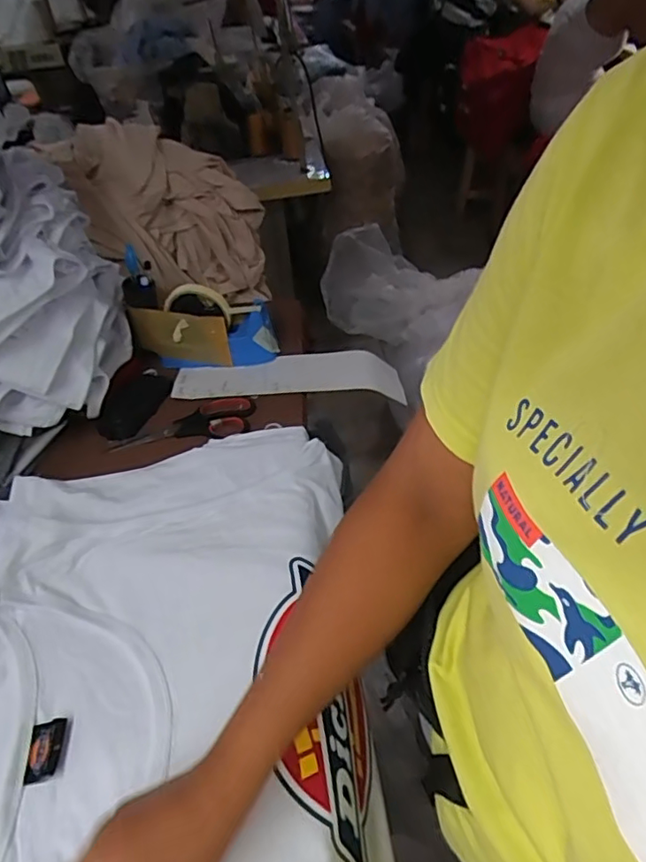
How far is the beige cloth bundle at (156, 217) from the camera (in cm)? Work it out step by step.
Edge pixels: (42, 145), (265, 301)
Physical size ≈ 44.8 cm
Size in pixels = √((265 − 42)² + (301 − 145)²) = 272 px
Focal length ≈ 550 px
Distance from the camera = focal length × physical size ÷ size in pixels = 550 × 44.8 ÷ 272 = 90.6 cm
